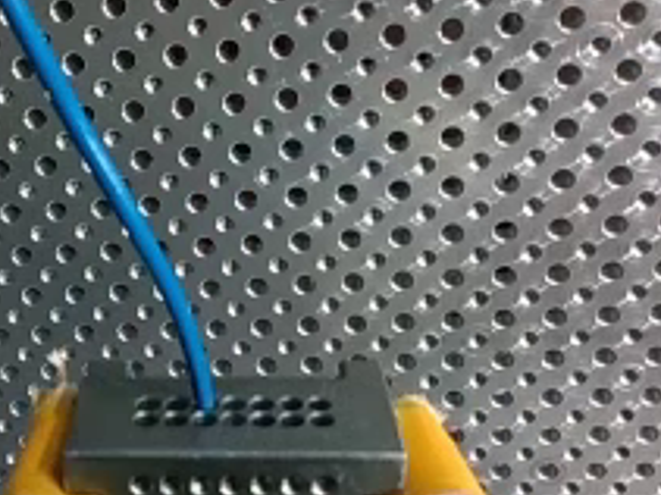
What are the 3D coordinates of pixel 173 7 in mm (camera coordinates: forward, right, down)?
(349, -58, -89)

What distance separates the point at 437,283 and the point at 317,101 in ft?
0.300

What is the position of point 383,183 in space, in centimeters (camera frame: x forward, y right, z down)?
(37.4, 2.0, -2.5)

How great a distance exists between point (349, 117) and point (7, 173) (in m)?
0.141

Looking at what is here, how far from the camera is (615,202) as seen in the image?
0.376m

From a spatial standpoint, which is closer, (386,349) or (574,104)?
(574,104)

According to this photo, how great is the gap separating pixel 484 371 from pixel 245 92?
158 millimetres

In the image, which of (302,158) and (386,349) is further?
(386,349)

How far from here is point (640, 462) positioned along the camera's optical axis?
43.1 cm

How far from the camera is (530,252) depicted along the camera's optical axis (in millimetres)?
389

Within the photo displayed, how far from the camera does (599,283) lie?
0.392m

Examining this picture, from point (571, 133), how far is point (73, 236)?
0.201 metres

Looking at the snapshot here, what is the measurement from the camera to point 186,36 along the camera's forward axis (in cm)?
35.0

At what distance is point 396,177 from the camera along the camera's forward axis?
0.373 meters

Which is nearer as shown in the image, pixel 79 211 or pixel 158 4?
pixel 158 4

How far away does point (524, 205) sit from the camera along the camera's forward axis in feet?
1.237

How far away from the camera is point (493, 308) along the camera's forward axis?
0.398 m
